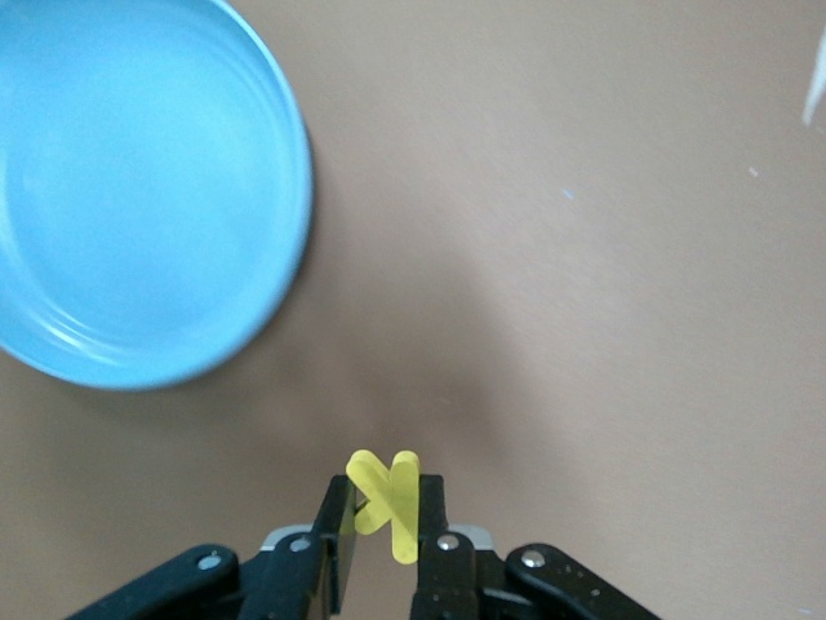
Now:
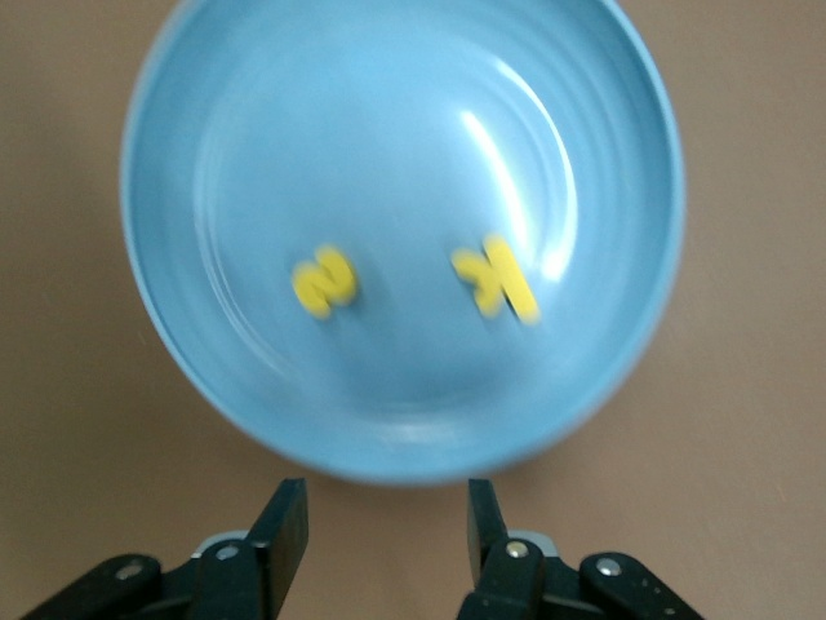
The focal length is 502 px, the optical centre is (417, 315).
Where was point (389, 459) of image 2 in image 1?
[123, 370]
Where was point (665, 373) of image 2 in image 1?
[343, 302]
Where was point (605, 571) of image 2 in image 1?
on the gripper
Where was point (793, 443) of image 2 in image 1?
[445, 355]
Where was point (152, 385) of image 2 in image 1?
out of view
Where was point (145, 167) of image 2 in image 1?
out of view
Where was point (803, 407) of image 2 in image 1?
[448, 325]
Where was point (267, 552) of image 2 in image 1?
on the gripper
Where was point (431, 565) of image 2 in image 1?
[182, 472]
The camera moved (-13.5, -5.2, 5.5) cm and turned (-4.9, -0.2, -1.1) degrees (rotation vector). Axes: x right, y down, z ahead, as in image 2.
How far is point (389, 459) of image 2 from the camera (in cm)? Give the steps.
Match in image 1: (123, 370)
Lens distortion: small
With the camera's turn undone = (123, 370) rotated by (4.9, 0.2, 1.1) degrees = (126, 321)
Shift in x = 126 - 389 = -263 px
Pixels from centre = 126 - 417 = -291 px
Depth = (focal length · move right - pixels from centre · move ahead) / shift = (502 · (-13.5) - (-291) · 5.5) / (-263) = (-6777 - (-1600.5)) / (-263) = -5176.5 / (-263) = 19.7 cm
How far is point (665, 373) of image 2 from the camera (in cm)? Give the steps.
Match in image 1: (343, 302)
Lens distortion: small
With the camera's turn undone = (343, 302) rotated by (4.9, 0.2, 1.1) degrees = (345, 257)
Shift in x = 345 - 665 = -320 px
Pixels from centre = 345 - 417 = -72 px
Depth = (focal length · move right - pixels from centre · move ahead) / shift = (502 · (-13.5) - (-72) · 5.5) / (-320) = (-6777 - (-396)) / (-320) = -6381 / (-320) = 19.9 cm
